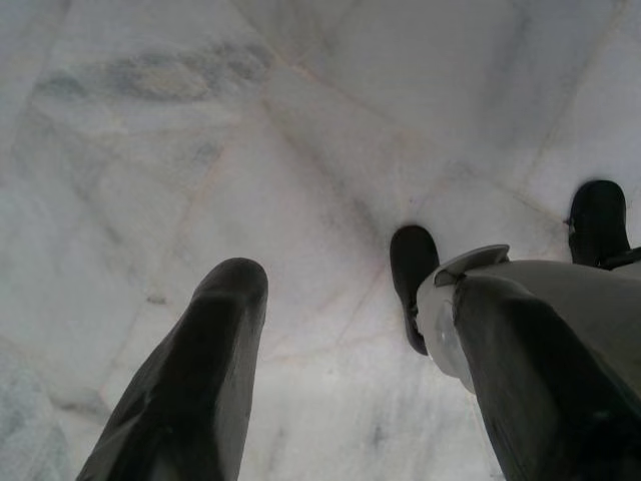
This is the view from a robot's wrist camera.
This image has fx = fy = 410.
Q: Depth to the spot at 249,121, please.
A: 63.3 centimetres
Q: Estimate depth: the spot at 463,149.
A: 61.3 centimetres
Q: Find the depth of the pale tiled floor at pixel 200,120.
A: 63.9 centimetres
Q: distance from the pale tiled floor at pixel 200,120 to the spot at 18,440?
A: 65.5 centimetres
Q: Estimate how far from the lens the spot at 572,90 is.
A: 59.3 centimetres
